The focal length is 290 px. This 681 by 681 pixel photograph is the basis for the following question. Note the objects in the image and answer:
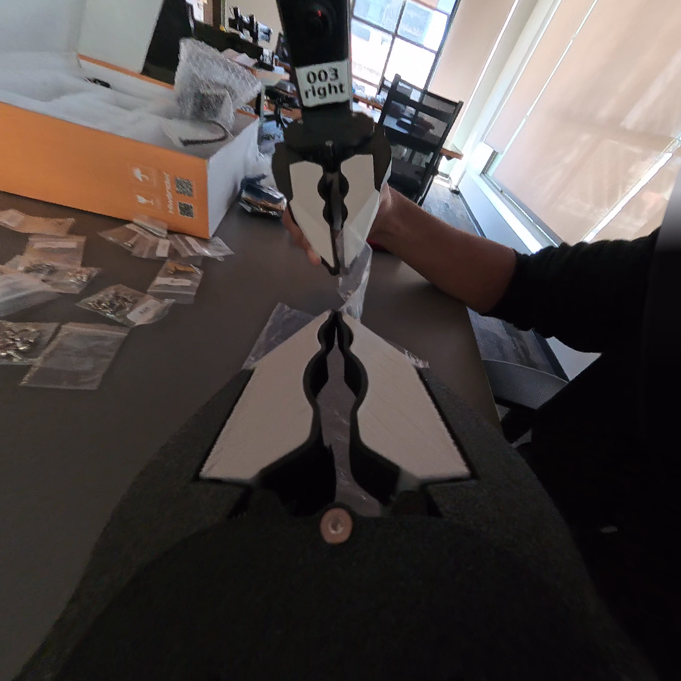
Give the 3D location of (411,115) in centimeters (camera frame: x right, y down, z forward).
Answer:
(44.0, -139.0, 176.8)

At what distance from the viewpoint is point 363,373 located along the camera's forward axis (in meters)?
0.096

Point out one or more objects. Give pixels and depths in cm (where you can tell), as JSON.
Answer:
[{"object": "open orange box", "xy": [103, 162], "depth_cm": 28.4}, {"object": "dark table", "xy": [110, 424], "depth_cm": 17.8}, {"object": "small clear plastic bag", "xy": [354, 291]}]

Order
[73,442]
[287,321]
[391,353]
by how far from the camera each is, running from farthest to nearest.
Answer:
[287,321]
[73,442]
[391,353]

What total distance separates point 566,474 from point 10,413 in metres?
0.450

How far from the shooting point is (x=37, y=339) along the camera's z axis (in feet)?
0.658

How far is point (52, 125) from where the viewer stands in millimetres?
262

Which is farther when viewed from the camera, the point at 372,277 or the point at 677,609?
the point at 372,277

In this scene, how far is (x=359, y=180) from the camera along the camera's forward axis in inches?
7.81

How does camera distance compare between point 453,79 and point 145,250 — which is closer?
point 145,250

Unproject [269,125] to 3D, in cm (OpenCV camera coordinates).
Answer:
(-92.2, -276.9, 368.4)

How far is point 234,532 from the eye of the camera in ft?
0.165

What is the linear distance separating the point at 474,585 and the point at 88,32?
76.3 cm

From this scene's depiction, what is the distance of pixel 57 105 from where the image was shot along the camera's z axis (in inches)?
13.05

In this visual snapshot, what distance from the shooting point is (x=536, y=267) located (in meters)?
0.369

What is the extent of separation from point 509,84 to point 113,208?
568.1 cm

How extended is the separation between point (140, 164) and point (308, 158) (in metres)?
0.188

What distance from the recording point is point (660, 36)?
1879 millimetres
